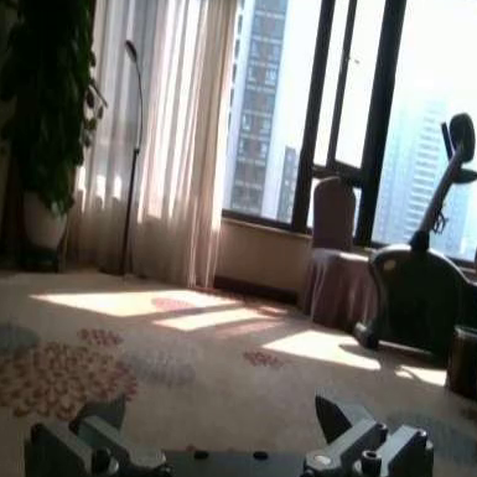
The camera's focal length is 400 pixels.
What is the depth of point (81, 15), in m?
2.767
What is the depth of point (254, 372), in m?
1.843
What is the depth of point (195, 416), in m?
1.349
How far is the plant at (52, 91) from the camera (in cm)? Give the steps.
Actual size ~ 65.9 cm
Edges: (1, 96), (97, 88)
Size in pixels = sqrt((97 - 1)**2 + (96 - 88)**2) = 96 px
Distance from the camera = focal length * actual size / size in pixels = 400 * 65.9 / 96 = 274.6 cm
